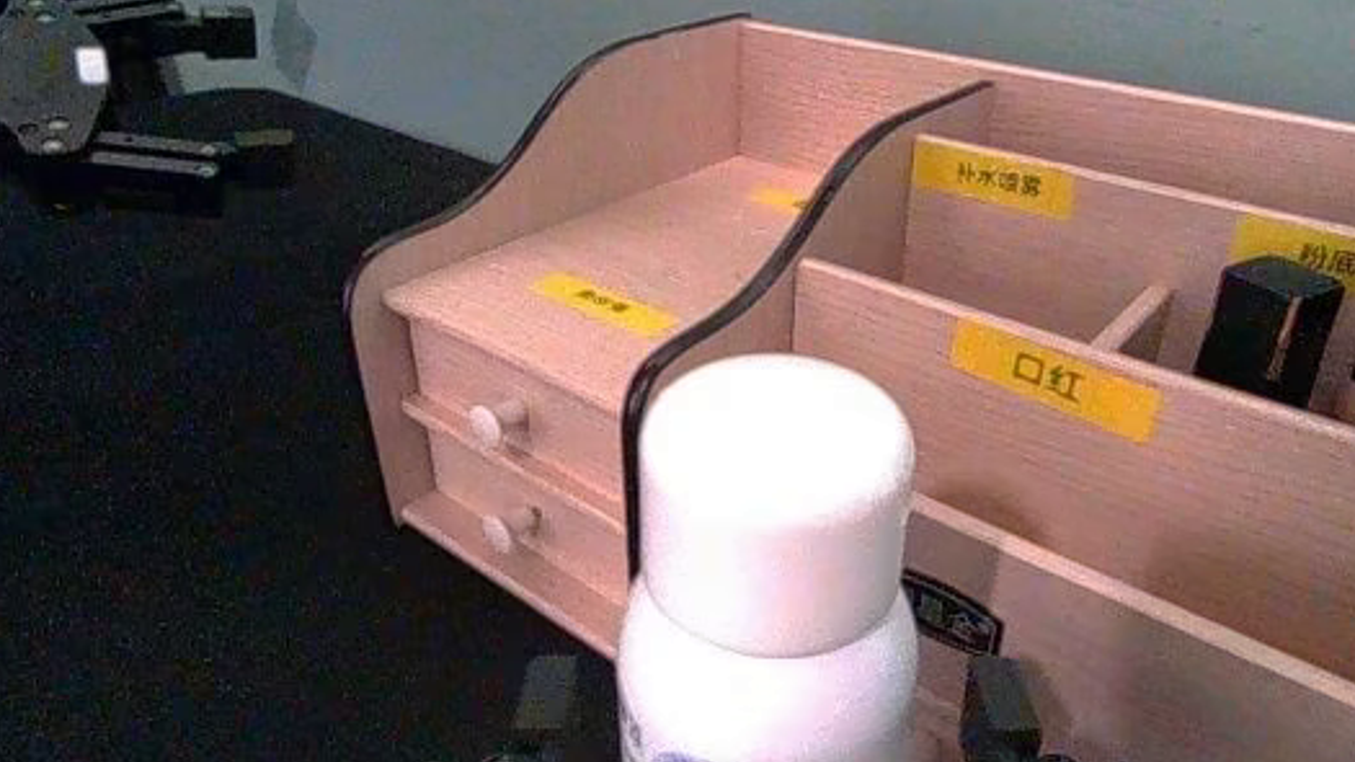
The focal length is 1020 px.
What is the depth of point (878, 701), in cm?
13.3
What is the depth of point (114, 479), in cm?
36.1
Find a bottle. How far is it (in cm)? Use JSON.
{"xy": [770, 654], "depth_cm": 12.8}
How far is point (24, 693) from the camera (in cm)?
27.6
